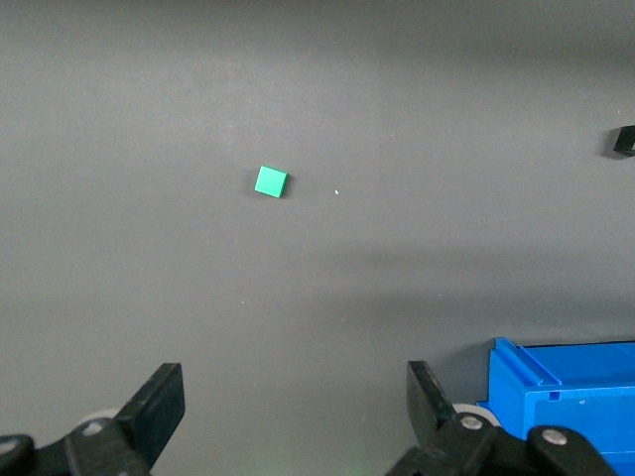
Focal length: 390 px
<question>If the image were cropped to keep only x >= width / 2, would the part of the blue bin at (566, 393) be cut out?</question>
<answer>no</answer>
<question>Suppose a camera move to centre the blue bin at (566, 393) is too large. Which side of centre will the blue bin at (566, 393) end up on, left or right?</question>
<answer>left</answer>
